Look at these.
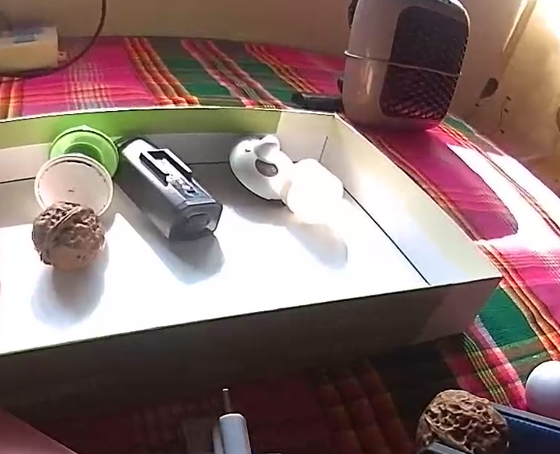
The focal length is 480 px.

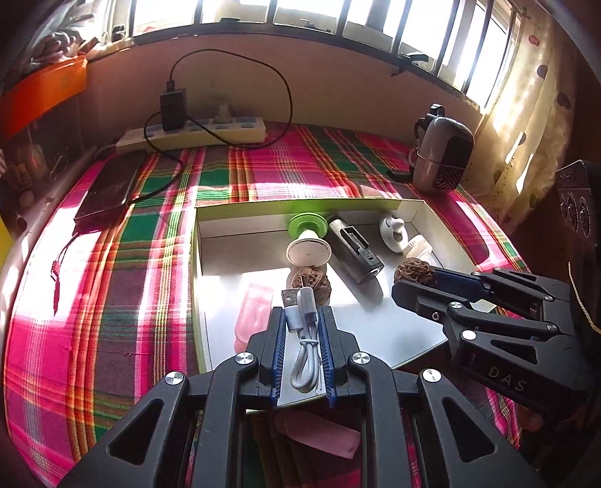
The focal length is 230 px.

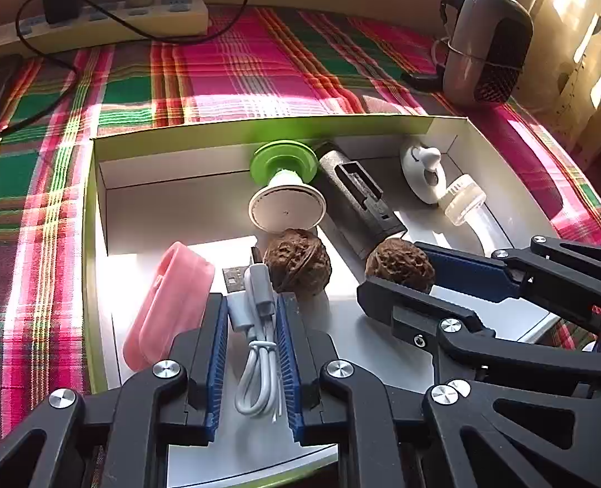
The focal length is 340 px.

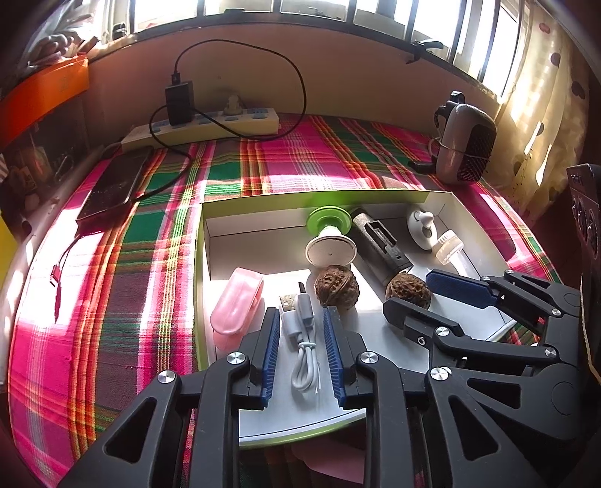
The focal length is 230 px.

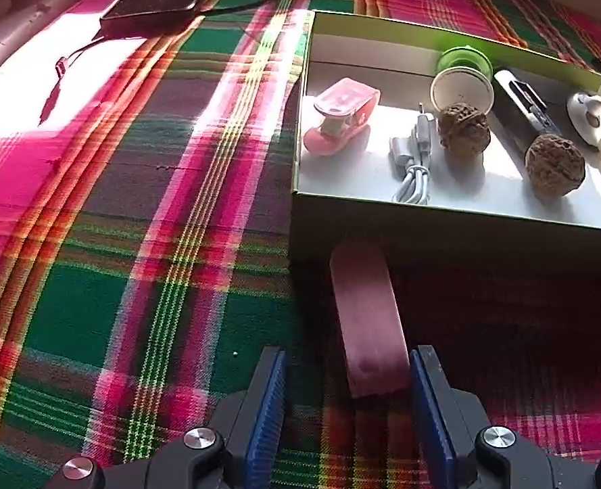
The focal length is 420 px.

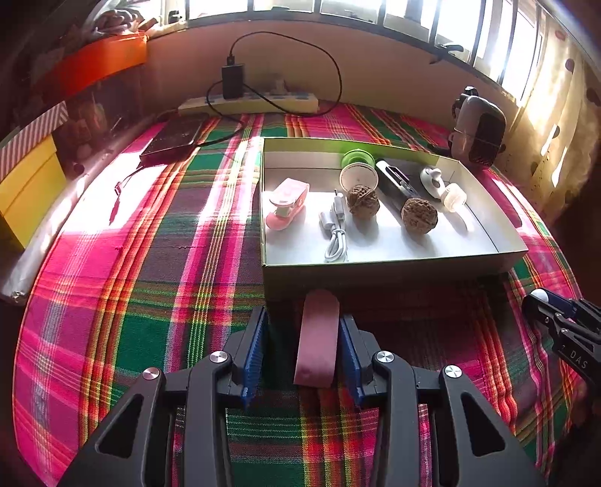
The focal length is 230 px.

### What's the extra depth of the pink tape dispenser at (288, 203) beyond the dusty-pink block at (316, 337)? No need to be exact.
Around 2 in.

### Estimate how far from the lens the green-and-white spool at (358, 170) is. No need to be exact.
Around 7 in.

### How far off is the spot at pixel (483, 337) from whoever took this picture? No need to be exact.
Around 5 in.

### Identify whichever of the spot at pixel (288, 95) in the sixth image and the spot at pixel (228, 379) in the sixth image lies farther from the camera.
The spot at pixel (288, 95) in the sixth image.

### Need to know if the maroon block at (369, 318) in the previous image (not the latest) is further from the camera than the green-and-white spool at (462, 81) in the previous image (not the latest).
No.

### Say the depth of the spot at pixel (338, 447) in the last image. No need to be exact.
Around 3 in.

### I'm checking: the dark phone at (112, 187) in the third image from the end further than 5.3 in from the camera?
Yes.

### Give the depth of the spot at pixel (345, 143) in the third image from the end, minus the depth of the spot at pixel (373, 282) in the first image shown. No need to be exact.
4 in.

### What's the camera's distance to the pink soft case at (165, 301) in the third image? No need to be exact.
Around 4 in.

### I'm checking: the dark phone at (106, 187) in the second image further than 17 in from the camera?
No.

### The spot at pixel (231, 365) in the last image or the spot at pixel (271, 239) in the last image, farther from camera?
The spot at pixel (271, 239) in the last image.

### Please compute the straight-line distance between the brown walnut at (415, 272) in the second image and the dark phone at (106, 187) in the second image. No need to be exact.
Around 13 in.

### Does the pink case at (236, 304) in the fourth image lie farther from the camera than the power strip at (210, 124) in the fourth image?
No.

